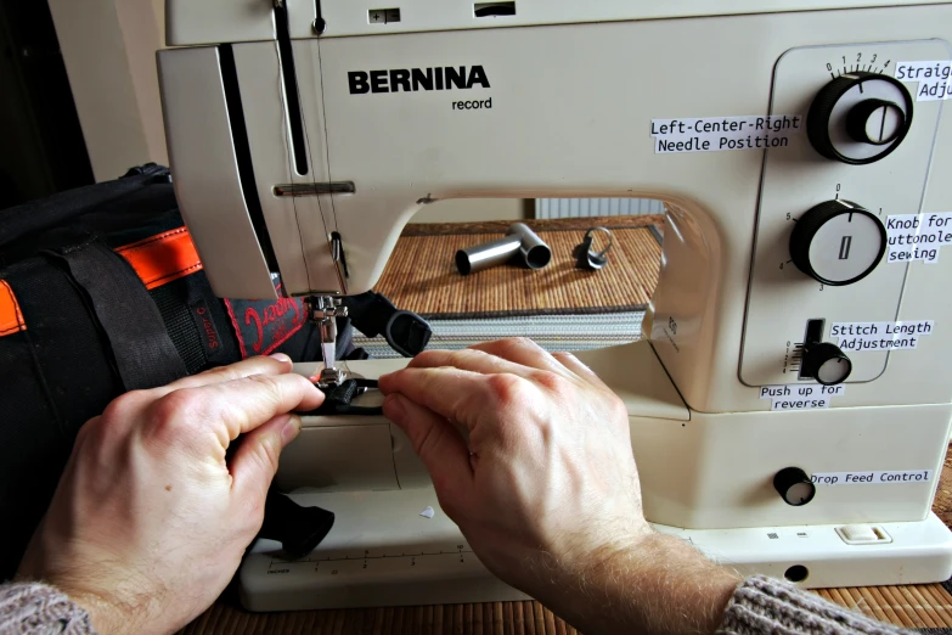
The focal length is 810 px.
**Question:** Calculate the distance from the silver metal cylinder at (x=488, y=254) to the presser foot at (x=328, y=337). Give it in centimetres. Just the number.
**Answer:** 32.6

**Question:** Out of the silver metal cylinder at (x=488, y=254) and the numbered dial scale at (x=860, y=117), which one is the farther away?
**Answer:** silver metal cylinder

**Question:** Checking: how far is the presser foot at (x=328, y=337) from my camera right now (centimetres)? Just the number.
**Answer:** 40.2

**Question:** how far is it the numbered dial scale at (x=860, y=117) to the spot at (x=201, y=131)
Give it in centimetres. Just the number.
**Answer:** 27.0

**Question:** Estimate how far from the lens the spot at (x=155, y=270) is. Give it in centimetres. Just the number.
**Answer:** 42.0

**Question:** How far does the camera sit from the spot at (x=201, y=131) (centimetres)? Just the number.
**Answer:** 34.5

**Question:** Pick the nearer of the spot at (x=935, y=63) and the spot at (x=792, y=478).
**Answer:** spot at (x=935, y=63)

